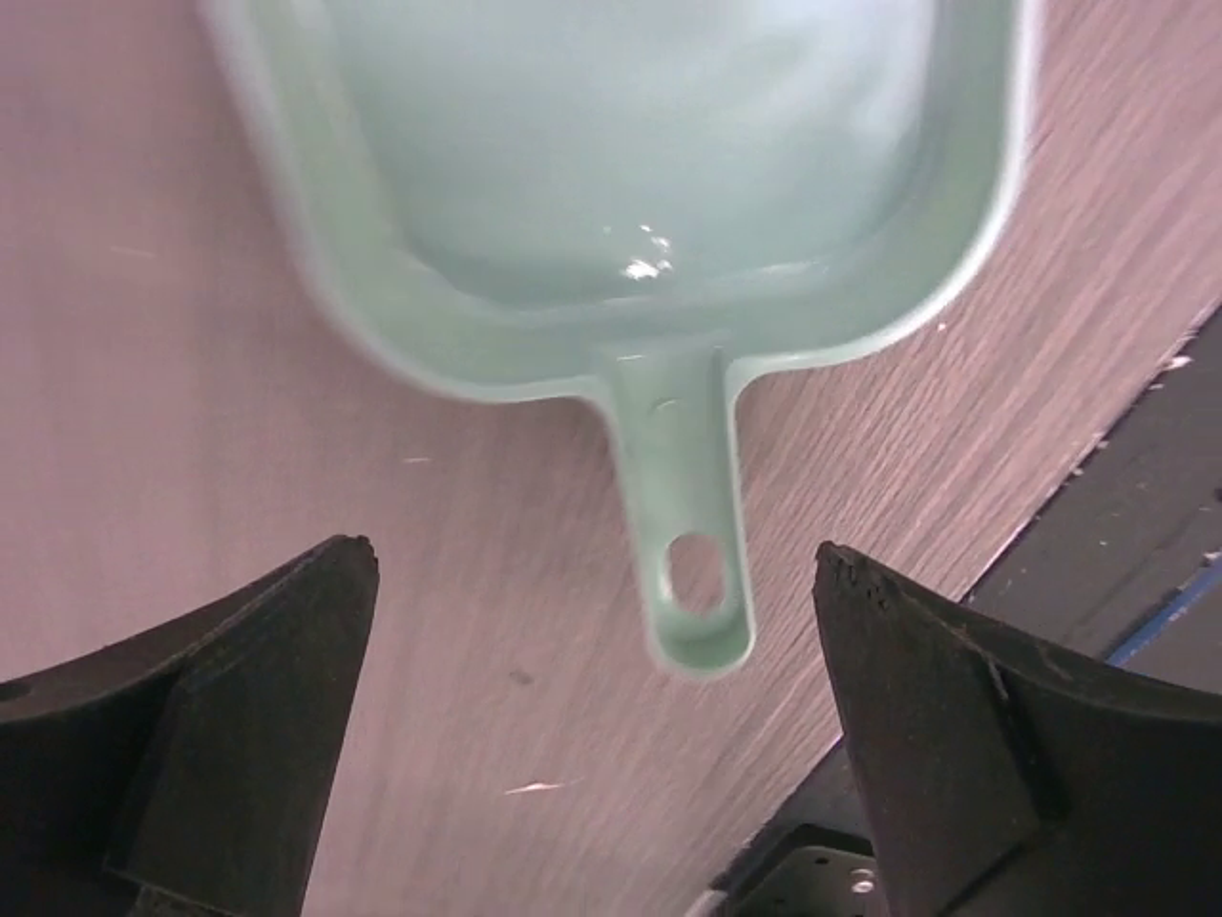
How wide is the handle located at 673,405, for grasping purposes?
around 3.2 cm
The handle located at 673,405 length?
around 8.3 cm
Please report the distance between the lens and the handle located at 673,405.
around 20.2 cm
